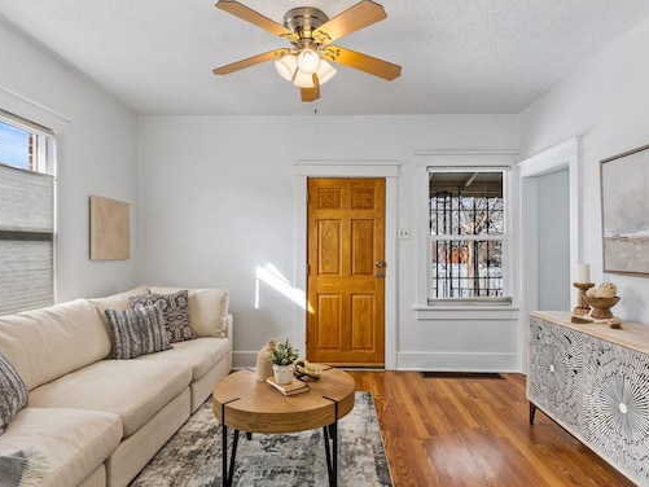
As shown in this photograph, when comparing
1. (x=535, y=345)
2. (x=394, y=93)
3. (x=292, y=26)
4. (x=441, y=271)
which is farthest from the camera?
(x=441, y=271)

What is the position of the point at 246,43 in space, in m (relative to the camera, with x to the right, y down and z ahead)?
(-0.52, -1.35, 2.71)

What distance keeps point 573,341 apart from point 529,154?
2186 millimetres

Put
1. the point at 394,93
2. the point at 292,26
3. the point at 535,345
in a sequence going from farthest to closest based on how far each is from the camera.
1. the point at 394,93
2. the point at 535,345
3. the point at 292,26

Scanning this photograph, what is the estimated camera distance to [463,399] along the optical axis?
3.37 metres

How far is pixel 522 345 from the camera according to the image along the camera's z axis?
13.4ft

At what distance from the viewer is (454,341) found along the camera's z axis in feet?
13.7

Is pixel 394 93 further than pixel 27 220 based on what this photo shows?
Yes

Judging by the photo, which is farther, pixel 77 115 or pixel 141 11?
pixel 77 115

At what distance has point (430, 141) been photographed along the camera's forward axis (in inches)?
166

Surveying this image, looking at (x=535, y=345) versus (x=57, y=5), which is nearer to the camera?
(x=57, y=5)

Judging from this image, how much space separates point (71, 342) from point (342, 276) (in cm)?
249

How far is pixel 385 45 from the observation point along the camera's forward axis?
274 cm

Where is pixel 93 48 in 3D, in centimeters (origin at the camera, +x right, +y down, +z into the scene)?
(-162, -137, 284)

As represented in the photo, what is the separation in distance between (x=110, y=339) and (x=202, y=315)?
80cm

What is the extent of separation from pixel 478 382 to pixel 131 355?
306cm

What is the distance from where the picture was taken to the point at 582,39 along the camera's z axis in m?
2.63

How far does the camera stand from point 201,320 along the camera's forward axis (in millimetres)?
3622

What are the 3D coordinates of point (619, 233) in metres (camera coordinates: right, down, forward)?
(1.94, -0.06, 2.57)

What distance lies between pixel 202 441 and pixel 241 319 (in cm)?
170

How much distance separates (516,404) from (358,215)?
7.47ft

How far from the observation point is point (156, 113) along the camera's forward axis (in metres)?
4.24

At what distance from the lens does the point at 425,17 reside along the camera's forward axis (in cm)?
238
